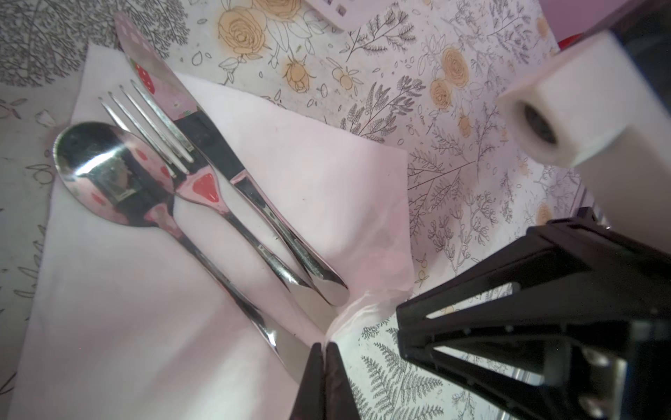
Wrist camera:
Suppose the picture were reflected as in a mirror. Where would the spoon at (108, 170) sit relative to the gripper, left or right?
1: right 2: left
1
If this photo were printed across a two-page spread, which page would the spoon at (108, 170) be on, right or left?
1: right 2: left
2
